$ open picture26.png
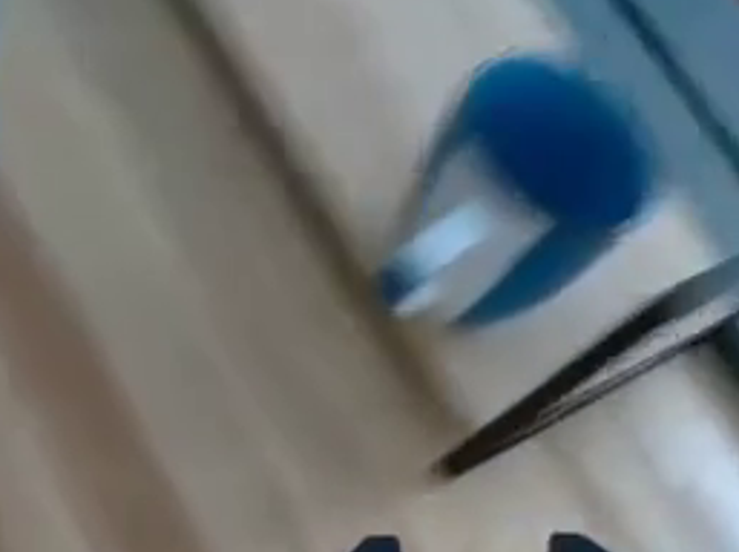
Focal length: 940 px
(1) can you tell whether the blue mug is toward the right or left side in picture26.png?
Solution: Right.
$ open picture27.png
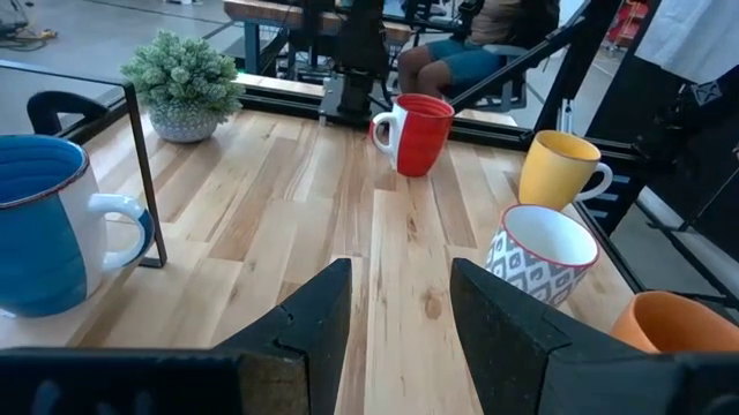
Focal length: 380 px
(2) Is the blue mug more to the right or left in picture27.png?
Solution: Left.
